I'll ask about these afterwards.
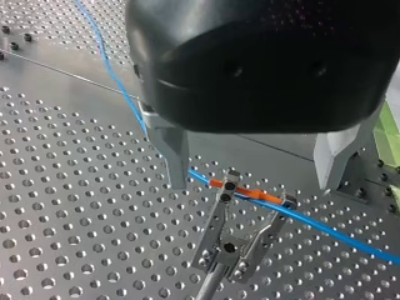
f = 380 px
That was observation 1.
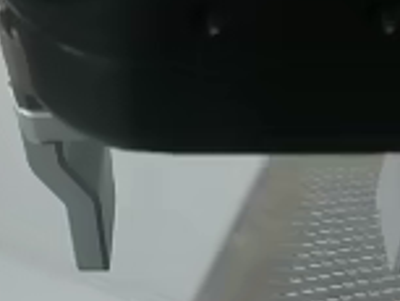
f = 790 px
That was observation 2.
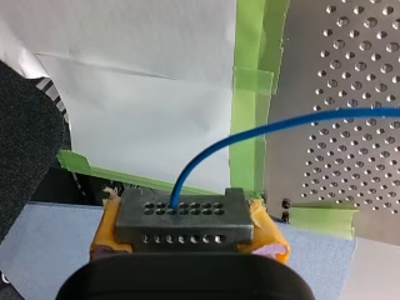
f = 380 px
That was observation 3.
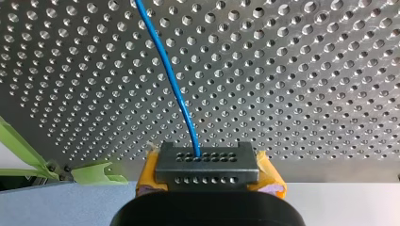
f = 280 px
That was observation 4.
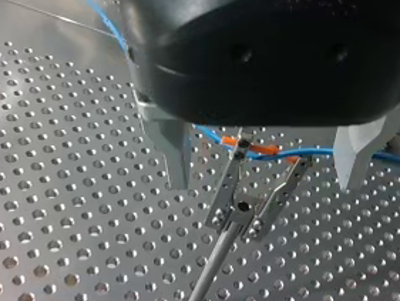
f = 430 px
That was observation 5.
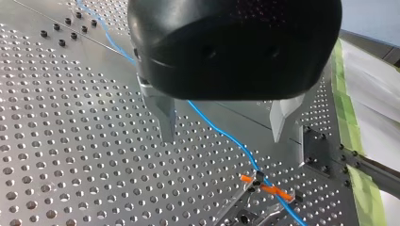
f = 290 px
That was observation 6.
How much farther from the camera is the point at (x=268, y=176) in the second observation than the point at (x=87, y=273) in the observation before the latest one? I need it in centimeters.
45.9
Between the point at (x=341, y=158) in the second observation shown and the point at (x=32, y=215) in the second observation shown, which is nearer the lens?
point at (x=341, y=158) in the second observation shown
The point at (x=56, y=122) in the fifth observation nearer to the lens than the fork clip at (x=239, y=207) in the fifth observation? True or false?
False.
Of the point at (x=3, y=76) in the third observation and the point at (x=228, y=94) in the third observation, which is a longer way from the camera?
point at (x=3, y=76) in the third observation
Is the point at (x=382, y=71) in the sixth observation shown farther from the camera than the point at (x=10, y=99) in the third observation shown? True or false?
True.
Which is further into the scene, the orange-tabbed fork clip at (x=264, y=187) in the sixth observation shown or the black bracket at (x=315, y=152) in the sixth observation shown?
black bracket
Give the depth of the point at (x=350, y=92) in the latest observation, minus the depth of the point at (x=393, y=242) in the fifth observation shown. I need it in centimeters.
35.1
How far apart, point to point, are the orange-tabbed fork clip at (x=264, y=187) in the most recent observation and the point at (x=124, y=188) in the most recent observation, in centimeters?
19.1
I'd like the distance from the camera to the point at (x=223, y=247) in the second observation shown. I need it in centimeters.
62.4
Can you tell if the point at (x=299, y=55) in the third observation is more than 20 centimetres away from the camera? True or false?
True.
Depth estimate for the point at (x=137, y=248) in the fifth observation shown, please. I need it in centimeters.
31.3
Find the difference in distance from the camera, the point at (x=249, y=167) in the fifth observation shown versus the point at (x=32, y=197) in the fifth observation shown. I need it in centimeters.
7.0
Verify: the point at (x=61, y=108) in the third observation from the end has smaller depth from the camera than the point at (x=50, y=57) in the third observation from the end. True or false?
False.
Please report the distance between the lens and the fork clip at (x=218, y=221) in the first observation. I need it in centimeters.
17.0
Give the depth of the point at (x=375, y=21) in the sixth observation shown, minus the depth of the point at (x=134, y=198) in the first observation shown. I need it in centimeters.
76.1
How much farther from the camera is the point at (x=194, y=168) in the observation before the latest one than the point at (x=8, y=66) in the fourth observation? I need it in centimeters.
7.0
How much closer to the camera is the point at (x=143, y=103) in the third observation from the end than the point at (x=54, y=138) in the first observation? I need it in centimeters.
5.6
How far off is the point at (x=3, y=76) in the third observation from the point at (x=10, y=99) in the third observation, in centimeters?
3.2
